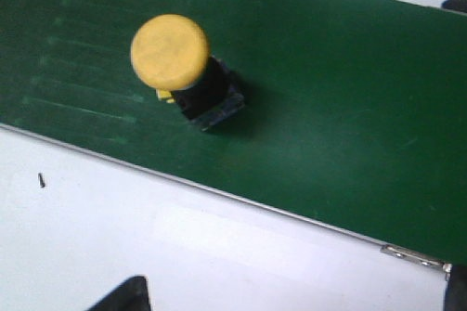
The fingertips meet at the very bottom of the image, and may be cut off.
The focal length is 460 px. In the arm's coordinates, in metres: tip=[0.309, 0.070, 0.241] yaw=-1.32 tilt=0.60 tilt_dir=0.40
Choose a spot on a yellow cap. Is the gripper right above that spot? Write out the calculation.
Yellow cap: pixel (170, 52)
Where the gripper would land: (336, 296)
Error right in the picture: about -0.073 m
Error up in the picture: about 0.120 m
Picture right, in the arm's axes = (cos(yaw), sin(yaw)) = (cos(-1.32), sin(-1.32)) = (0.248, -0.969)
Picture up, in the arm's axes = (-sin(yaw), cos(yaw)) = (0.969, 0.248)
Move = error right * picture right + error up * picture up = -0.073 * (0.248, -0.969) + 0.120 * (0.969, 0.248) = (0.098, 0.100) m
New position = tip + move = (0.309, 0.070) + (0.098, 0.100) = (0.407, 0.170) m
Length of the move = sqrt(0.098^2 + 0.100^2) = 0.140 m
Lined up (within 0.02 m)? 0.140 >= 0.02, so no
